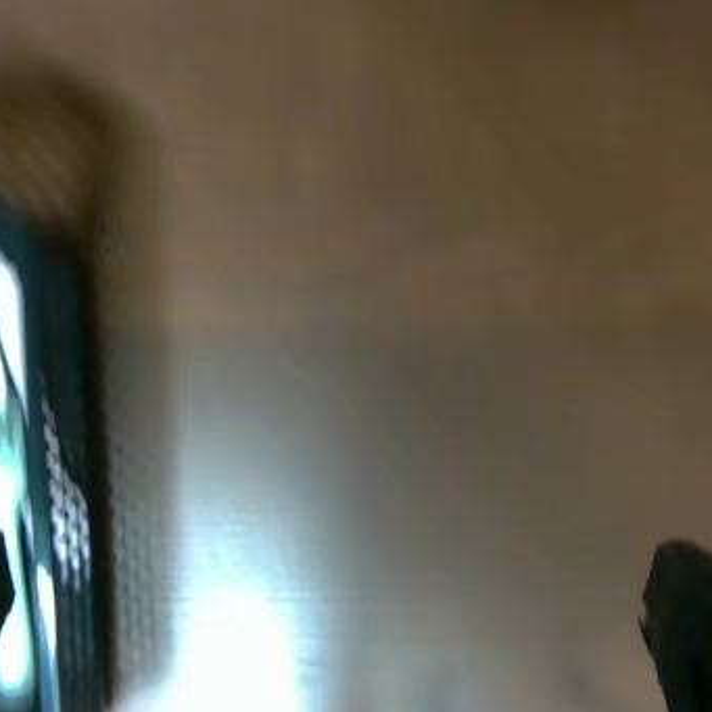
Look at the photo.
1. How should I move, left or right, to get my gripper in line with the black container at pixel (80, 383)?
left
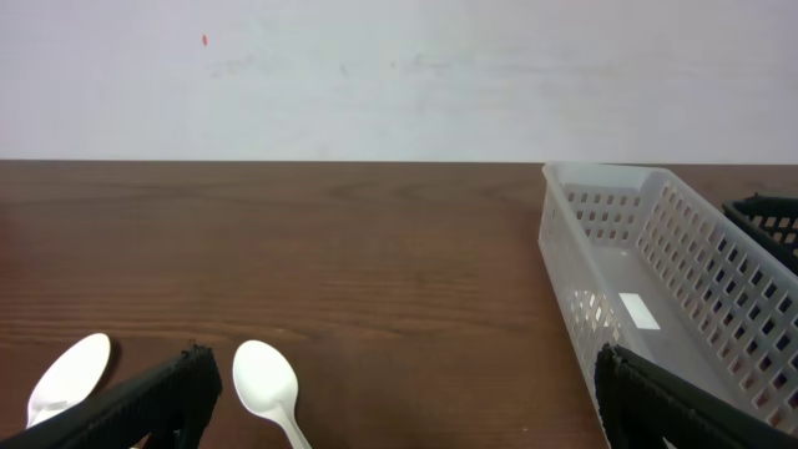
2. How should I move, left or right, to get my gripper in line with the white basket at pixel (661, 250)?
right
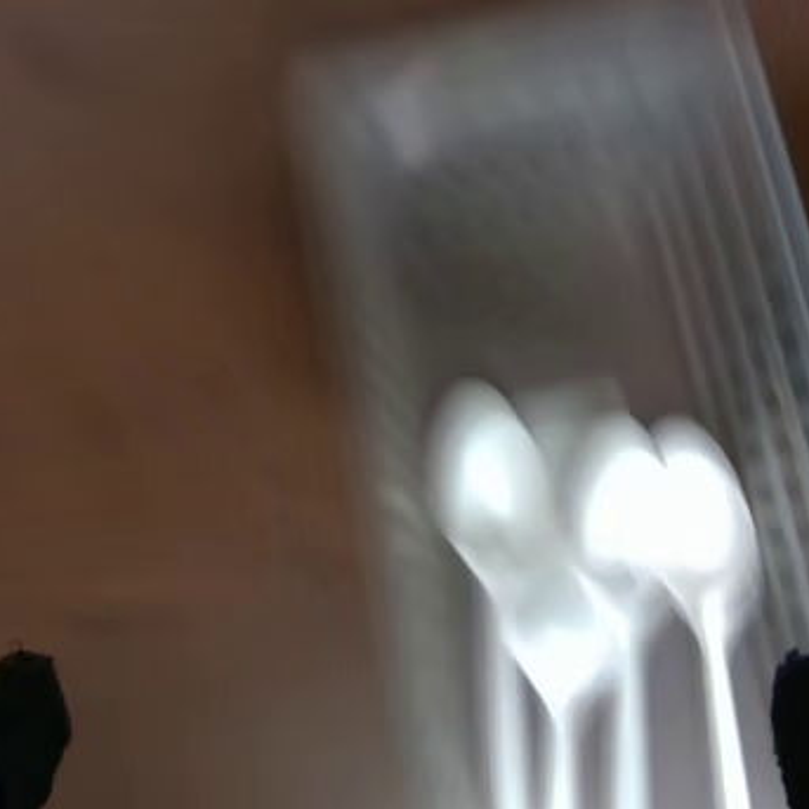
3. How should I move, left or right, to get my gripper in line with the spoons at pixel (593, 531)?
right
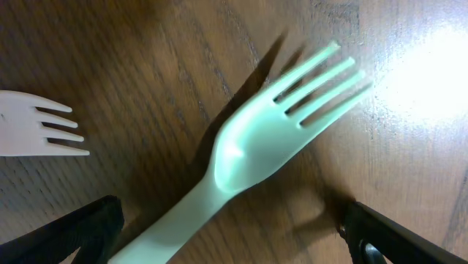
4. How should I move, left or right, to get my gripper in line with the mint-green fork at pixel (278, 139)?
right
